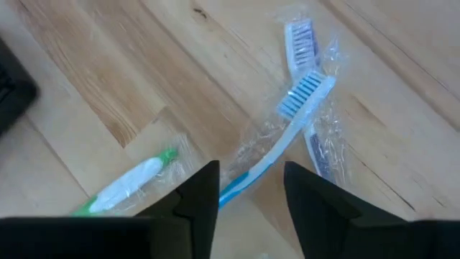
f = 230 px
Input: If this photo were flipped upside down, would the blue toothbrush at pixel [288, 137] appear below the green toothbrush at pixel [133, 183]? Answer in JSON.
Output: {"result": "yes"}
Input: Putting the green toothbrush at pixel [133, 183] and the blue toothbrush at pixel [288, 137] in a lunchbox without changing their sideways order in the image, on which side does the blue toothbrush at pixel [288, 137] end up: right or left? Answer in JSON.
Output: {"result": "right"}
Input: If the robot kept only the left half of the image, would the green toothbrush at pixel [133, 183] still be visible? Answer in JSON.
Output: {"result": "yes"}
